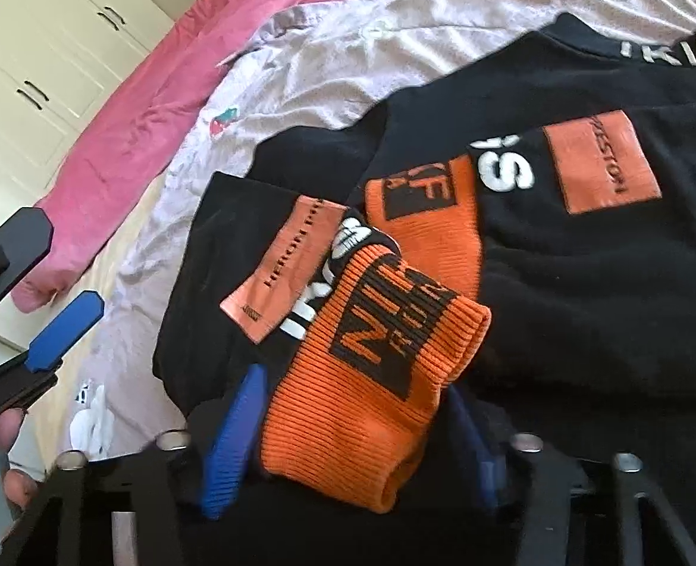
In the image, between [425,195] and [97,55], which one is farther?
[97,55]

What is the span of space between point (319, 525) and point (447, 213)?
0.127 metres

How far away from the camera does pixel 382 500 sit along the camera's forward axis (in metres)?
0.099

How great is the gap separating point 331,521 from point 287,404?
0.153 ft

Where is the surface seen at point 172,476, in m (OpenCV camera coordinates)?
(-0.037, 0.041, 0.063)

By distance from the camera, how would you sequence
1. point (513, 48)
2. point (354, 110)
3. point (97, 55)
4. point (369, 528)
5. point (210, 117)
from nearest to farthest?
point (369, 528), point (513, 48), point (354, 110), point (210, 117), point (97, 55)

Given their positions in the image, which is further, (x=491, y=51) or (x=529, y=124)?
(x=491, y=51)

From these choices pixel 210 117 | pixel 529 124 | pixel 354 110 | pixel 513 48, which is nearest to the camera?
pixel 529 124

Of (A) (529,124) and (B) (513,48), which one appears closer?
(A) (529,124)

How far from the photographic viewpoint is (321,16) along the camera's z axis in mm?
487

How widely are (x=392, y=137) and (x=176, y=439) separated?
17.5 centimetres

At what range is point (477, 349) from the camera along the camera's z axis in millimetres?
107

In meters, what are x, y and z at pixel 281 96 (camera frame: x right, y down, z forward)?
(-0.072, -0.198, 0.349)

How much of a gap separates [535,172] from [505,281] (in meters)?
0.049

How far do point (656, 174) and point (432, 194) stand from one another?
96mm

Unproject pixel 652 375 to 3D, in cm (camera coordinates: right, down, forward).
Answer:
(8.7, 2.7, 7.4)

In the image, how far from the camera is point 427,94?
7.47 inches

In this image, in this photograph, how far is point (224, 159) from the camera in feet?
1.164

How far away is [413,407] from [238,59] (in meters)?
0.633

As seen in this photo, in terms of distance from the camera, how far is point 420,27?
24.6 cm

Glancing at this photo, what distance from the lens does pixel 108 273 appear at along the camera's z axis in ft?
1.586

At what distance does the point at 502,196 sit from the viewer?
130 mm

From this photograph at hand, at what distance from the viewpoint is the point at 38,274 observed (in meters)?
0.659
